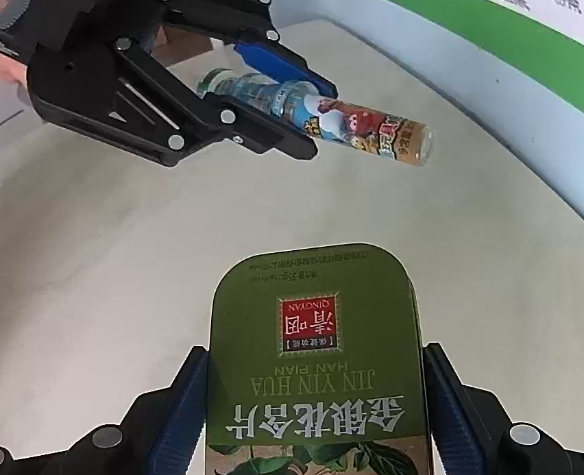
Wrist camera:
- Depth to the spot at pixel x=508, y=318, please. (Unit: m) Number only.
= 0.24
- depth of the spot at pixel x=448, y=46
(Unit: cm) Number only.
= 39
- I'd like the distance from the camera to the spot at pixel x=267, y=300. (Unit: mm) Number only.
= 119
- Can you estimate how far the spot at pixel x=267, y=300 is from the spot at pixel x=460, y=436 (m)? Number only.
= 0.06
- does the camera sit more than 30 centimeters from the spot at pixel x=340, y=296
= no
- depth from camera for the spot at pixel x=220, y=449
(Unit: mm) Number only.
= 99
